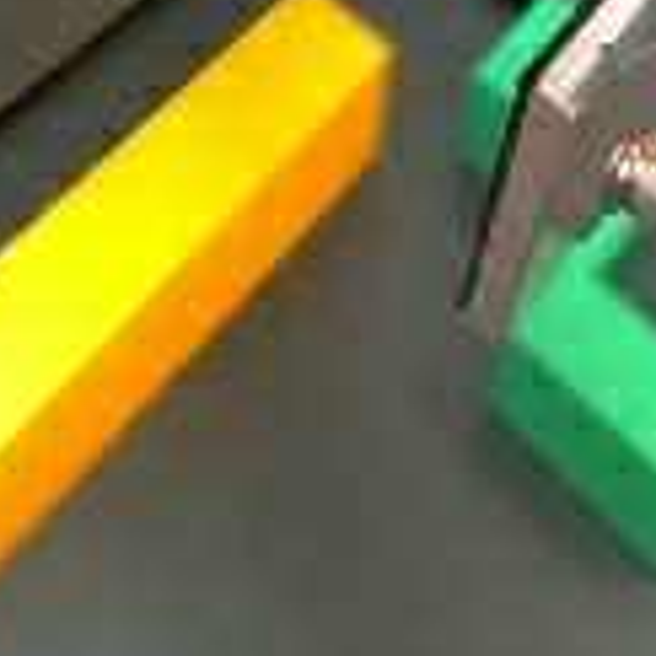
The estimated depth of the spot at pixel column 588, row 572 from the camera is 23.7 cm.
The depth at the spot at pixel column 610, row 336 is 23.3 cm.
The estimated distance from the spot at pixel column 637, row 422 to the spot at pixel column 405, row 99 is 12.8 cm.
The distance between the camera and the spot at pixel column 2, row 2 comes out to 28.0 cm.
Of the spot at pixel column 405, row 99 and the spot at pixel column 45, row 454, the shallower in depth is the spot at pixel column 45, row 454.
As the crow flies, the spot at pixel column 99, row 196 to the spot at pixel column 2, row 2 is 8.8 cm.
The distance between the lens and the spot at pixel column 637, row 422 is 22.2 cm.
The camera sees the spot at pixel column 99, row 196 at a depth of 23.3 cm.
